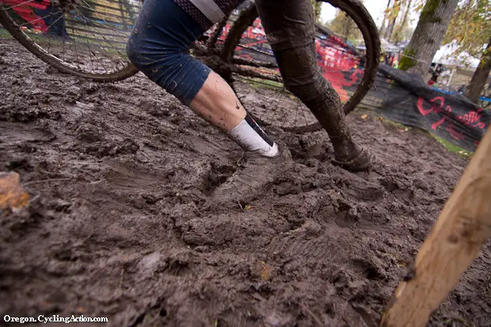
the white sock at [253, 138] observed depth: 33.6 inches
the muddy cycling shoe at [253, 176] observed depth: 33.5 inches
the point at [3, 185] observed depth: 21.6 inches
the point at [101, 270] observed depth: 21.3 inches
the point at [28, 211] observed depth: 21.6 inches
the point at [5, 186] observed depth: 21.7 inches
